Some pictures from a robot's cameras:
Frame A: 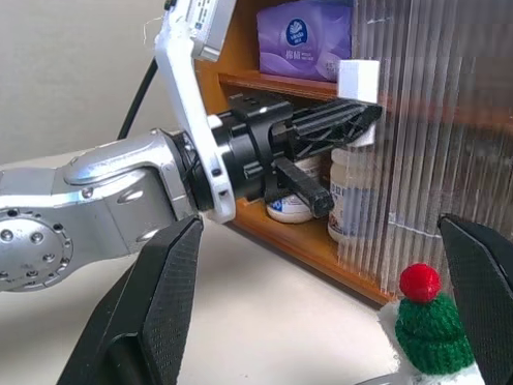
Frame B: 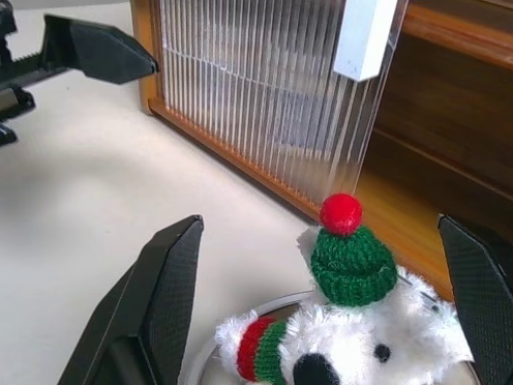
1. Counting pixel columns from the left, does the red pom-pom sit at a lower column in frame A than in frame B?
No.
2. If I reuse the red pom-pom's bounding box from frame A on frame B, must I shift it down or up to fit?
Up.
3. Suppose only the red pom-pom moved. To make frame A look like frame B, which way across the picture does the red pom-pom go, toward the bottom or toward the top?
Toward the top.
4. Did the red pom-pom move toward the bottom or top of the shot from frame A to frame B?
Top.
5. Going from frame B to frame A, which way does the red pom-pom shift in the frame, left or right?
Right.
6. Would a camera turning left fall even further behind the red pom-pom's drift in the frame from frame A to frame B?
No.
